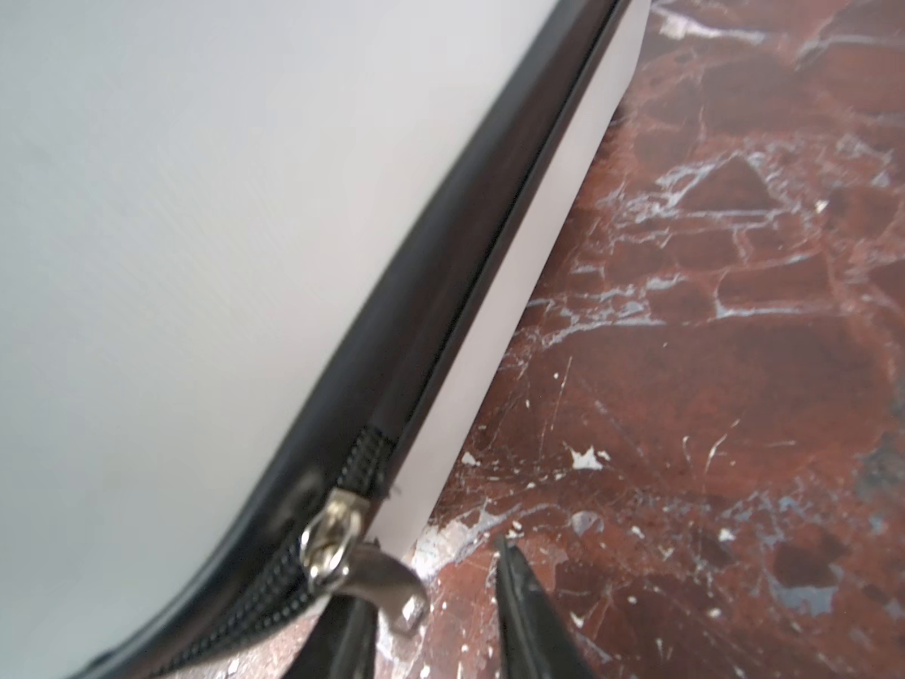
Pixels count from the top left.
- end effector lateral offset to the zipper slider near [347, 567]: left: 0.014 m
